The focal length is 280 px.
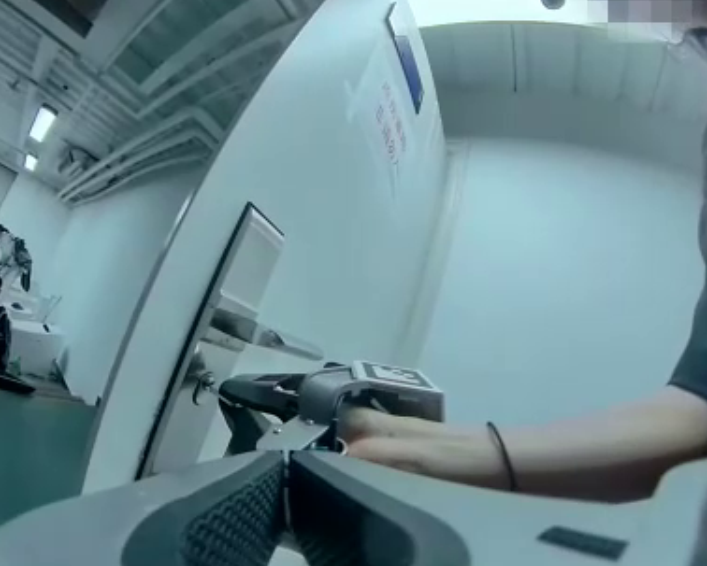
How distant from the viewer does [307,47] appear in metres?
0.310

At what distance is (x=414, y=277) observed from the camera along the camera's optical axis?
98.5 cm

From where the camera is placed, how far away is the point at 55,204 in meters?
2.988

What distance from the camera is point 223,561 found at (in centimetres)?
5.4

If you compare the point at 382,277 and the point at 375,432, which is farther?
the point at 382,277

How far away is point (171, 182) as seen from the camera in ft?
8.417

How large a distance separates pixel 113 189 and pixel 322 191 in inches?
167.53

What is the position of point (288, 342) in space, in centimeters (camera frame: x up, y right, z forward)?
(-6.3, -6.6, 28.5)

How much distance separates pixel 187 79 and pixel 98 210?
2810 millimetres

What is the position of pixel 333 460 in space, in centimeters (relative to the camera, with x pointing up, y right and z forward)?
(-6.3, -0.5, 8.9)

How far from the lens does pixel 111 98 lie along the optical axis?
5.271ft

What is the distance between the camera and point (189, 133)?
2093 mm

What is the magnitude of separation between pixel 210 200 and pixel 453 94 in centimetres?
163.7

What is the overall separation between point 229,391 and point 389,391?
14.5 centimetres

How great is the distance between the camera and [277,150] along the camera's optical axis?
11.75 inches

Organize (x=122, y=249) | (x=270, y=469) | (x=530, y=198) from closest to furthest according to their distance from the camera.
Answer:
1. (x=270, y=469)
2. (x=530, y=198)
3. (x=122, y=249)

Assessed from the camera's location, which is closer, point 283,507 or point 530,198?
point 283,507

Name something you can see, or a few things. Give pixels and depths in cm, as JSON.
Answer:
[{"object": "lock plate", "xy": [225, 320], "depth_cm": 26.5}]
